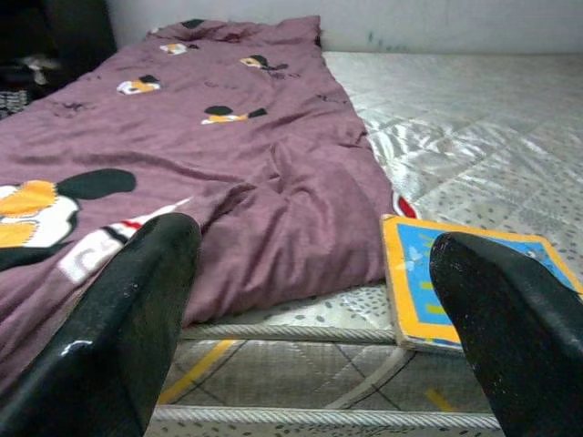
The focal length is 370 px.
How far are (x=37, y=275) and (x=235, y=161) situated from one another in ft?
1.006

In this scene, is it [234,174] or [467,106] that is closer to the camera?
[234,174]

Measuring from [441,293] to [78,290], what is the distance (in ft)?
0.857

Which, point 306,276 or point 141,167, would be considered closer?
point 306,276

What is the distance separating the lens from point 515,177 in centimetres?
55.7

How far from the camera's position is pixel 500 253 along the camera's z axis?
0.078m

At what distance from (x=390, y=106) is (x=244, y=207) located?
616 mm

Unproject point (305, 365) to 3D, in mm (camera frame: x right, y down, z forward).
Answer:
(10, 122, 308)

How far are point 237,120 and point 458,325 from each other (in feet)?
2.129

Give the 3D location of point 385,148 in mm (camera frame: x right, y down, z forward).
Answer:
(160, -120, 640)

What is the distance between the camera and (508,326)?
0.067 meters

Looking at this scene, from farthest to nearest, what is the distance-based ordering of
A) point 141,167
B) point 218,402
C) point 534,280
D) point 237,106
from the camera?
point 237,106
point 141,167
point 218,402
point 534,280

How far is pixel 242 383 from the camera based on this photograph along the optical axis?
31.0cm

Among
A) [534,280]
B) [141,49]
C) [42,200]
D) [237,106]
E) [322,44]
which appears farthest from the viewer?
[322,44]

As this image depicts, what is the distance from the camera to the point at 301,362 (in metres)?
0.307

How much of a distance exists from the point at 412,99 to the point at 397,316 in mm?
722

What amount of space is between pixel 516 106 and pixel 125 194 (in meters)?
0.874

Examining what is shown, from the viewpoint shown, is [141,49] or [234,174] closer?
[234,174]

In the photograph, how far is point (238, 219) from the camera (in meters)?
0.326

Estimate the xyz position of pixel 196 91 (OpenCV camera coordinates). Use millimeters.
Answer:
(-226, -296, 867)

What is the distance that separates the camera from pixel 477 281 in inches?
3.08

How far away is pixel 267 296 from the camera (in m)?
0.316

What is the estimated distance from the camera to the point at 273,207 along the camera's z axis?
0.357 m
